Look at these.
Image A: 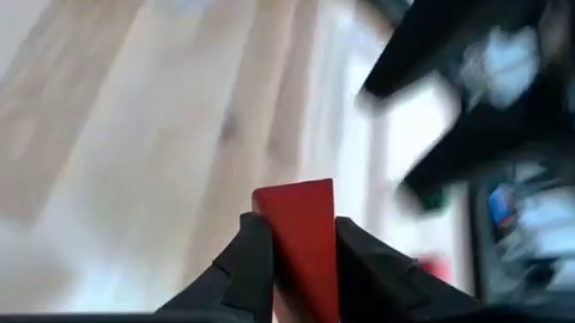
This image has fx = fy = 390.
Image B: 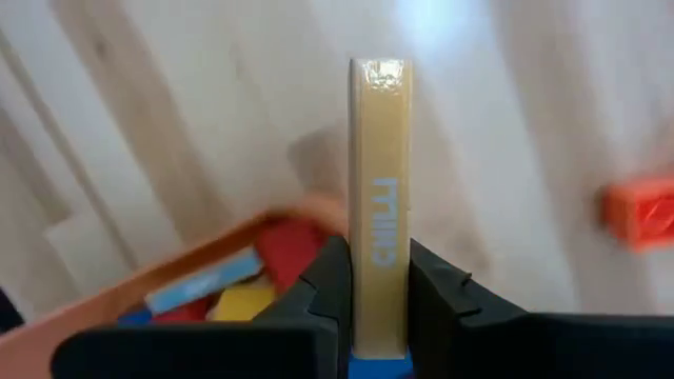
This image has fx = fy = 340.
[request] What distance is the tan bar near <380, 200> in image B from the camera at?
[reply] I'd estimate 3.2 inches.
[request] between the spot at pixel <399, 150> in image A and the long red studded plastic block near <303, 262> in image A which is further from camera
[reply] The spot at pixel <399, 150> in image A, it's more distant.
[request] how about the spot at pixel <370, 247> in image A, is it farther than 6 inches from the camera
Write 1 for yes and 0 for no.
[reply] 0
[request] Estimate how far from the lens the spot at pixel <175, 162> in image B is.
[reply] 8.3 inches.
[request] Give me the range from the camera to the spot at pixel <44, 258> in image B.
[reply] It's 9.2 inches away.
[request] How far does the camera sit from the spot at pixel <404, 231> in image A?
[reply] About 17.1 inches from the camera.
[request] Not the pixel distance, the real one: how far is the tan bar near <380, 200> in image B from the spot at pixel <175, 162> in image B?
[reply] About 6.8 inches, straight-line.
